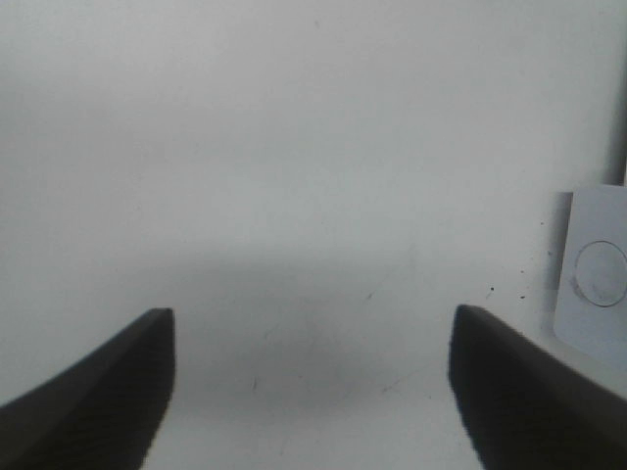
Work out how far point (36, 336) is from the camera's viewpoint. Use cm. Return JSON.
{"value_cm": 24.7}
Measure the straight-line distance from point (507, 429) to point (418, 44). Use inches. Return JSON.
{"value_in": 9.0}
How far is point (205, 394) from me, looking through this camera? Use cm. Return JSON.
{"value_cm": 27.3}
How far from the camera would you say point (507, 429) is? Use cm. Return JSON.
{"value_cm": 9.3}
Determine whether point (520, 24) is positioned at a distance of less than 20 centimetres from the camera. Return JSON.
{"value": false}
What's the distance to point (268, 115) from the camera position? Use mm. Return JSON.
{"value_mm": 260}
